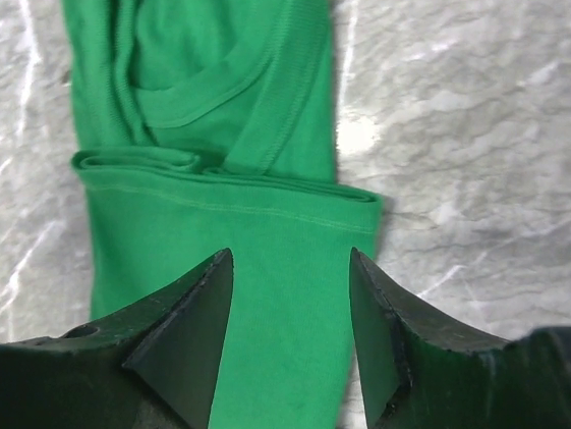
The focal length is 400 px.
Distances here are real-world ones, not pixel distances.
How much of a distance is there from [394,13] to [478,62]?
0.050 metres

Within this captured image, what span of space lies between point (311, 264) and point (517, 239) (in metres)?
0.108

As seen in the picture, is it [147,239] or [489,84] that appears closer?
[489,84]

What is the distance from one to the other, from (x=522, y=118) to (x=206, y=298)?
16.7 centimetres

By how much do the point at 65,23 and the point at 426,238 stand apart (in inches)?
10.79

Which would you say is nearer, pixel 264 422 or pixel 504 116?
pixel 504 116

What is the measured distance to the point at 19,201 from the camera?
34.3 cm

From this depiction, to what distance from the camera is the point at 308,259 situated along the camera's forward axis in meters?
0.232

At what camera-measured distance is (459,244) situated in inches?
8.01

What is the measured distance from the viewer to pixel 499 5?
18.1 centimetres

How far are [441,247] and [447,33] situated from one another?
4.24 inches

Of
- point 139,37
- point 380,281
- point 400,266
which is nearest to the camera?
point 380,281

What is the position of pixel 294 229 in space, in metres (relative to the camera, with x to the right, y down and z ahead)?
(0.005, 0.009, 0.226)

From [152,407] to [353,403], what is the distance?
0.196 meters

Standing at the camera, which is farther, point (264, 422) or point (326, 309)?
point (264, 422)

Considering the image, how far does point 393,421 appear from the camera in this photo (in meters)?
0.075

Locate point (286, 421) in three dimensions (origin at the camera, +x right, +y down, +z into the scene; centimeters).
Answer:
(0.1, 13.2, 25.5)

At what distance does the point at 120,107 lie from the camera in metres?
0.268

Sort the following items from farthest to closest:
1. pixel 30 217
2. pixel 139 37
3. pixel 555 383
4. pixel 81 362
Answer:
pixel 30 217 → pixel 139 37 → pixel 81 362 → pixel 555 383

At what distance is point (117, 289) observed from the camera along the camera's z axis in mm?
285

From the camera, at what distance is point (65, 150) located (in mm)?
313

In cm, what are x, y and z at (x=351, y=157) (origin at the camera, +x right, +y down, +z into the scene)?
(3.7, -3.2, 22.1)

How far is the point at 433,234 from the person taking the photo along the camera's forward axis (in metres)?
0.208
